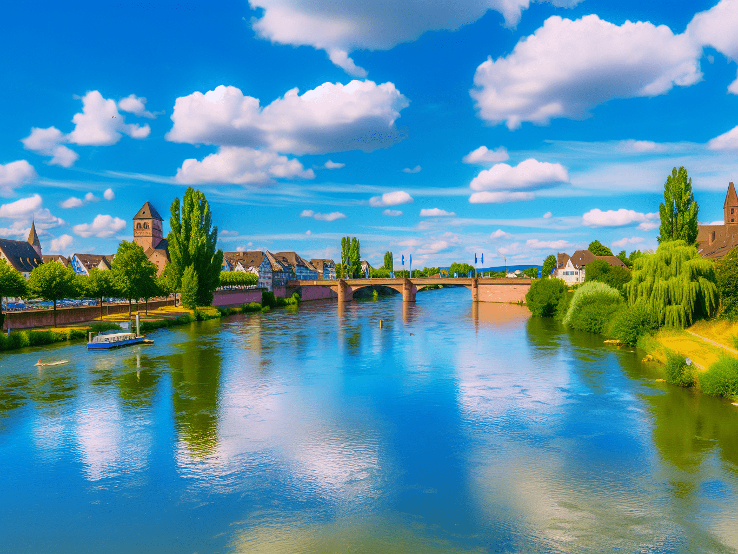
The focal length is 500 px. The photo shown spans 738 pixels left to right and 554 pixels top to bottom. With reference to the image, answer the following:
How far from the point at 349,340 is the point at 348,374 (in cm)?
1748

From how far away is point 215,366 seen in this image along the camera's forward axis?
3553cm

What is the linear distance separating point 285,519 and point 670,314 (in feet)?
116

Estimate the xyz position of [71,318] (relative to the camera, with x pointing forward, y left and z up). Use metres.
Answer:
(54.69, 32.86, -4.63)

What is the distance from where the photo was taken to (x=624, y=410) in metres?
23.5

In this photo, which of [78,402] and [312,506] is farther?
[78,402]

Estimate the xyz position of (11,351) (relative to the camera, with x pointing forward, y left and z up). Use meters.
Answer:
(40.98, 29.55, -6.15)

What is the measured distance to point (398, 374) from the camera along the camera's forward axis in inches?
1301

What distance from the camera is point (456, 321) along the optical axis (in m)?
69.1

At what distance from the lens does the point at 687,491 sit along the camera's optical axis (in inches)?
592

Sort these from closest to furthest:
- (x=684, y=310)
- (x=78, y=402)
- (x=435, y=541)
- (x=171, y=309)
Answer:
(x=435, y=541) < (x=78, y=402) < (x=684, y=310) < (x=171, y=309)

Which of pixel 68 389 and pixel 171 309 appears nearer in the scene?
pixel 68 389

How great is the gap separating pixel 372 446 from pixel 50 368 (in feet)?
87.5

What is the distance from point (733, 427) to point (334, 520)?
1756 centimetres

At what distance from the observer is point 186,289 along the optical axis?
6906cm

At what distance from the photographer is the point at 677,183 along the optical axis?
53.4 meters

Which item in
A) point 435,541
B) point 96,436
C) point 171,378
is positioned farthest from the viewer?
point 171,378

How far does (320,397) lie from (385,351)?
16.6 m

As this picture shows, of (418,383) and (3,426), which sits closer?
(3,426)

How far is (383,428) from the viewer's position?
21.4 meters

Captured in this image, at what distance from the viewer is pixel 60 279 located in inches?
1960

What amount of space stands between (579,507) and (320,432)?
10.5m

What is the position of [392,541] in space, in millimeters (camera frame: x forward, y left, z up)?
(12524, -599, -6661)
